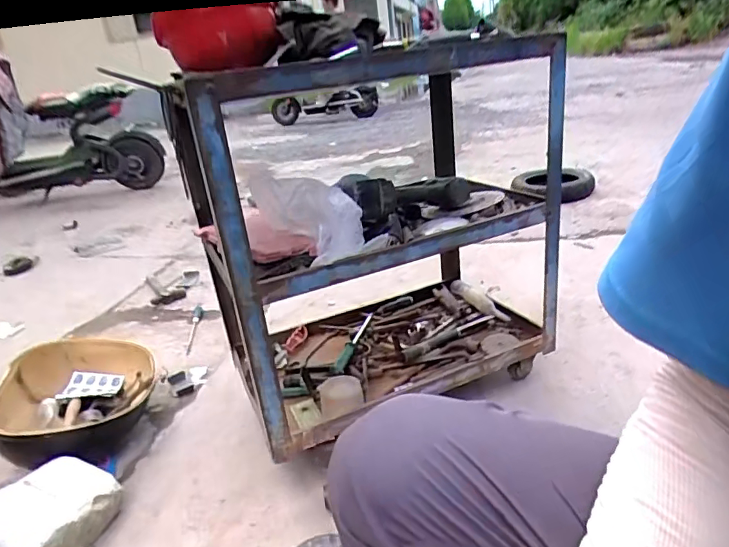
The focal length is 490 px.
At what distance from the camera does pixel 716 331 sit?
0.266m

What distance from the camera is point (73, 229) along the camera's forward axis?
239.6 cm

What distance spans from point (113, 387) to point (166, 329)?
1.143 ft

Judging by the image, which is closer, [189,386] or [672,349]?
[672,349]

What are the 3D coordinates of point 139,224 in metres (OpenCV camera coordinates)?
(-1.125, -0.243, 2.463)

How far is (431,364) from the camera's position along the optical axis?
1063mm

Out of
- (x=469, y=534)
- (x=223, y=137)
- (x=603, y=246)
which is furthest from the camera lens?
(x=603, y=246)

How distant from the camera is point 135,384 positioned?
1.250 metres

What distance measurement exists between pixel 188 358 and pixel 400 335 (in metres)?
0.663

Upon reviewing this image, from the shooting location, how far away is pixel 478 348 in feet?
3.500

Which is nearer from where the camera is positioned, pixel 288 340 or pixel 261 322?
pixel 261 322

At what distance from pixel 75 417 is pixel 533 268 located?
4.289 ft

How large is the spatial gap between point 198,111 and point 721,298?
0.598m

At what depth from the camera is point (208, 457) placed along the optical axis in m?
1.065

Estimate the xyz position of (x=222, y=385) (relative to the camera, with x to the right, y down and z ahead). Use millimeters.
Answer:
(-382, 300, 1325)

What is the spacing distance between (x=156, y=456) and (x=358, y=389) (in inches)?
19.40

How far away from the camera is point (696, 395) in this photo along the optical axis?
12.38 inches

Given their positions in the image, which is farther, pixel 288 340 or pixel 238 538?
pixel 288 340

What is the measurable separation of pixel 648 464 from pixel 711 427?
45mm

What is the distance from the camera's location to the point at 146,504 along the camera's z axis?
95.1cm

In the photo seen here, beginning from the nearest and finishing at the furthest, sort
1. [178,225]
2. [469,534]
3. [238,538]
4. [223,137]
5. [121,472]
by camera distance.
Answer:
1. [469,534]
2. [223,137]
3. [238,538]
4. [121,472]
5. [178,225]

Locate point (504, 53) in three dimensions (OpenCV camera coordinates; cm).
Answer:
(22.0, -34.7, 77.8)

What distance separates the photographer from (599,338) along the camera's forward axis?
1.204 metres
